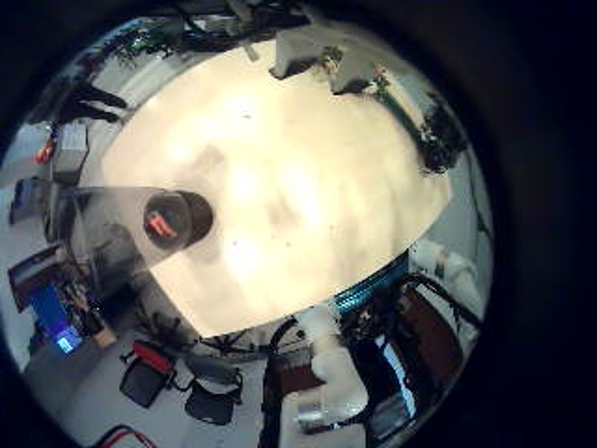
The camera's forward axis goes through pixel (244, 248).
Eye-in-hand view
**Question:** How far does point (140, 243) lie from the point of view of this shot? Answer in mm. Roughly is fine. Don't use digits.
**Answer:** one hundred twenty millimetres

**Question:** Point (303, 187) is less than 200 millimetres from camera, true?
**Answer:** nope

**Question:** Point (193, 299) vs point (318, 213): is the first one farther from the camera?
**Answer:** yep

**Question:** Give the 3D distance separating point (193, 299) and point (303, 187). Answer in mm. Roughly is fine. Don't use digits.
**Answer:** four hundred six millimetres

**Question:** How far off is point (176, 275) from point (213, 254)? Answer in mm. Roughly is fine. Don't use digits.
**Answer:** one hundred thirty-eight millimetres

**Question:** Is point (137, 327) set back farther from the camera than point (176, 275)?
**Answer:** yep

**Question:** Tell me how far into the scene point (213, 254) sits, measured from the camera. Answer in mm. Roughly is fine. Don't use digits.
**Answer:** three hundred thirty-one millimetres

